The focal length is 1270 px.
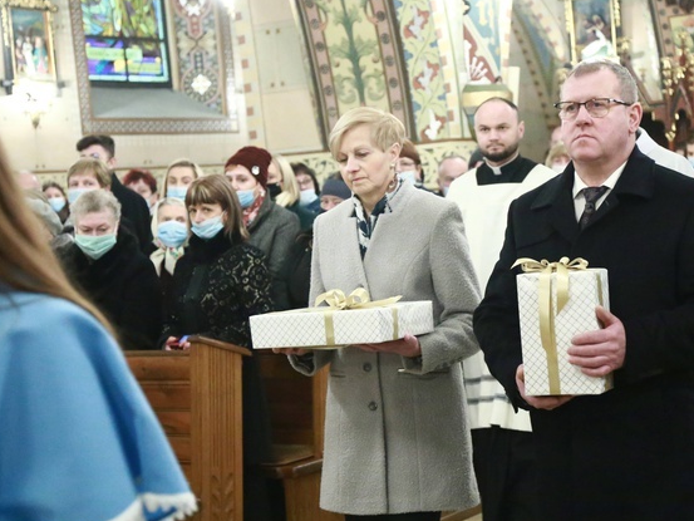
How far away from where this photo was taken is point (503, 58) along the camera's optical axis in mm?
11488

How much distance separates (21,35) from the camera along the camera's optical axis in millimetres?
15364

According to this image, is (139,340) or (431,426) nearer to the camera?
(431,426)

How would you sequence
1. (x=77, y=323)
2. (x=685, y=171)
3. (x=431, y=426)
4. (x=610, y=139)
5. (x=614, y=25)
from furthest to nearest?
(x=614, y=25)
(x=685, y=171)
(x=431, y=426)
(x=610, y=139)
(x=77, y=323)

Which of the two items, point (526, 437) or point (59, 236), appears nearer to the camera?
point (526, 437)

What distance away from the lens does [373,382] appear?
3.91 m

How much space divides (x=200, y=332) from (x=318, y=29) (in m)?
7.16

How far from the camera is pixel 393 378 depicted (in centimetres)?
390

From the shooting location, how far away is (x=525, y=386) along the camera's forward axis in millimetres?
3201

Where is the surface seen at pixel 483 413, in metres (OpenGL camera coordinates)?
(0.60, -0.68, -5.59)

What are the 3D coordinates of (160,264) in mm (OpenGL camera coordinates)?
(-1063, -21, -7266)

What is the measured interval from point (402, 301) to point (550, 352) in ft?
2.67

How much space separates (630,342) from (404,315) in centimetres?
81

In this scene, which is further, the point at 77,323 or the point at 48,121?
the point at 48,121

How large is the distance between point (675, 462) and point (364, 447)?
1.08 metres

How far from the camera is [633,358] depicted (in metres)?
3.07

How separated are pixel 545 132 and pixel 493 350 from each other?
20047 mm

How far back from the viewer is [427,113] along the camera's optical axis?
455 inches

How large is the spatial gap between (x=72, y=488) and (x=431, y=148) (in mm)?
9974

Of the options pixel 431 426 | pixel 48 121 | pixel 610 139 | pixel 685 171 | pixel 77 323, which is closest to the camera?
pixel 77 323

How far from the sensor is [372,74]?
39.3 ft

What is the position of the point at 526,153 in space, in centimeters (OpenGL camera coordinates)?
(331, 197, -2328)

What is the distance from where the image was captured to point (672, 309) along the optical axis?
10.3 feet
